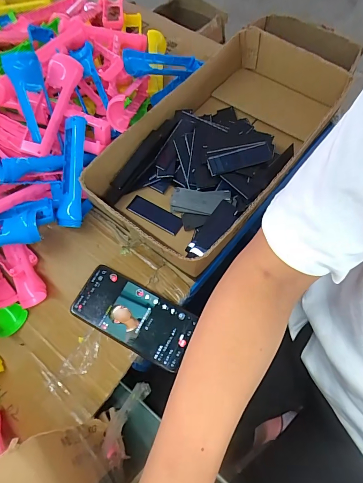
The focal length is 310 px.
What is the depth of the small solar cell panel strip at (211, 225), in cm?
44.2
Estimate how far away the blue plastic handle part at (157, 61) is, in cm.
54.8
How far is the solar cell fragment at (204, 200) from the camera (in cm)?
46.0
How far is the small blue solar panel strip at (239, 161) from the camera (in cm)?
45.7
